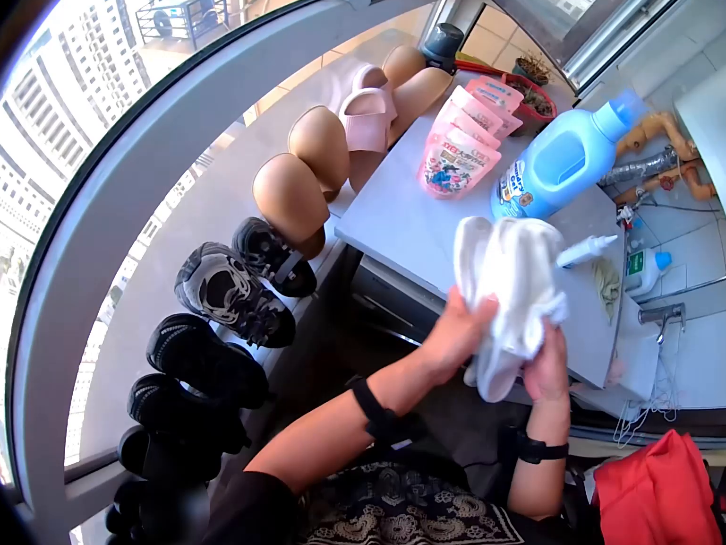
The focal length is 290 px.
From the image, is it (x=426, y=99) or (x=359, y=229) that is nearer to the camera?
(x=359, y=229)

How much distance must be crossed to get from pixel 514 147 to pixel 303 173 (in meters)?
0.524

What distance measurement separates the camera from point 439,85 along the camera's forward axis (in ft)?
1.806

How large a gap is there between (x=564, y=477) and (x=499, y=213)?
19.04 inches

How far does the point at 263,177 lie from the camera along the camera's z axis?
43.7cm

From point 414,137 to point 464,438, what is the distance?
1.330 m

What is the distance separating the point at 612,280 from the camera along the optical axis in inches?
20.61

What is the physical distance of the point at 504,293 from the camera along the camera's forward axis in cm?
30.4

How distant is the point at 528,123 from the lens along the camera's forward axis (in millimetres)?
550

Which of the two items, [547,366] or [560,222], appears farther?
[560,222]

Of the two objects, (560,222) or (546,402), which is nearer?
(546,402)

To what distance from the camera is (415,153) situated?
1.810 ft

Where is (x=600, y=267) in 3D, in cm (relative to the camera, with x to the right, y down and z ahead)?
(59.1, -2.0, 54.7)

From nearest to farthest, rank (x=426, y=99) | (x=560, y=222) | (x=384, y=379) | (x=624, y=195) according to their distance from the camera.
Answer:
(x=384, y=379), (x=426, y=99), (x=624, y=195), (x=560, y=222)

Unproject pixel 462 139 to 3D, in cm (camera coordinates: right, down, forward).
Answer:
(15.0, -21.0, 39.7)

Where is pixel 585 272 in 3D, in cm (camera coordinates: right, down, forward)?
(52.5, -0.7, 53.8)

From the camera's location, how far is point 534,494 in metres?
0.244

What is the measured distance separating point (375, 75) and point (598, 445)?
1.465 meters

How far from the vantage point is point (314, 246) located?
61.3cm

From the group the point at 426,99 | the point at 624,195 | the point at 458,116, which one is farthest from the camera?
the point at 624,195

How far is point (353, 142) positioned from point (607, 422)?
4.027 ft

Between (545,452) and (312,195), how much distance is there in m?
0.528

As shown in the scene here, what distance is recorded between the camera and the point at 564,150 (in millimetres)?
338
